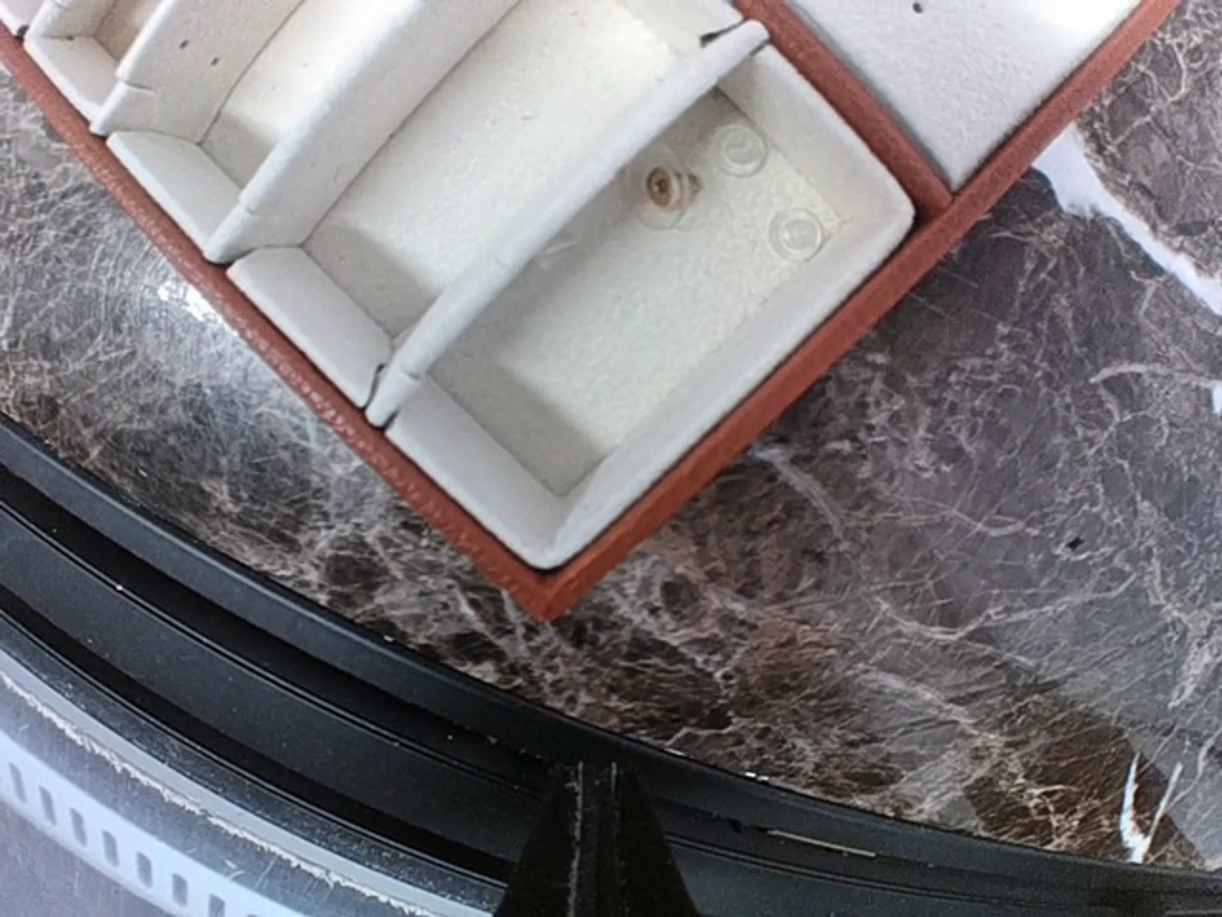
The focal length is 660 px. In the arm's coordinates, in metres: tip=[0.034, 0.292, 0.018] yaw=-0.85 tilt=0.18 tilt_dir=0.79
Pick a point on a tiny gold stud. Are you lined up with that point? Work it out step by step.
Tiny gold stud: at (667, 186)
Spot straight below the gripper: (596, 757)
Gap right in the picture ≈ 0.009 m
Gap up in the picture ≈ 0.086 m
Picture right, in the arm's axes = (cos(yaw), sin(yaw)) = (cos(-0.85), sin(-0.85)) = (0.660, -0.751)
Picture up, in the arm's axes = (-sin(yaw), cos(yaw)) = (0.751, 0.660)
Move = gap right × picture right + gap up × picture up = 0.009 × (0.660, -0.751) + 0.086 × (0.751, 0.660) = (0.071, 0.050) m
New position = tip + move = (0.034, 0.292) + (0.071, 0.050) = (0.105, 0.342) m
Distance to move = √(0.071² + 0.050²) = 0.087 m
Lined up (within 0.02 m)? 0.087 ≥ 0.02, so no
